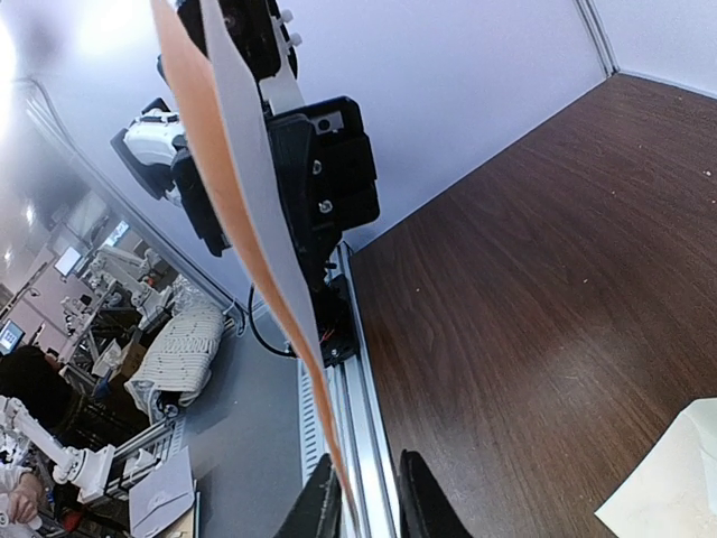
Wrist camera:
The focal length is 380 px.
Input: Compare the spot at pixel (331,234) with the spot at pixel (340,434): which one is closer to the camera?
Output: the spot at pixel (331,234)
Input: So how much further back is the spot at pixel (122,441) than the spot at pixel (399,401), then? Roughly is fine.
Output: ~78 inches
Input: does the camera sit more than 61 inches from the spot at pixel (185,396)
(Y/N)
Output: N
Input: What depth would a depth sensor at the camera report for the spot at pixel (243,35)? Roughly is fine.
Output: ~5 inches
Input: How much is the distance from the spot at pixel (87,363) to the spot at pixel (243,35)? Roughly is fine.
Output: ~154 inches
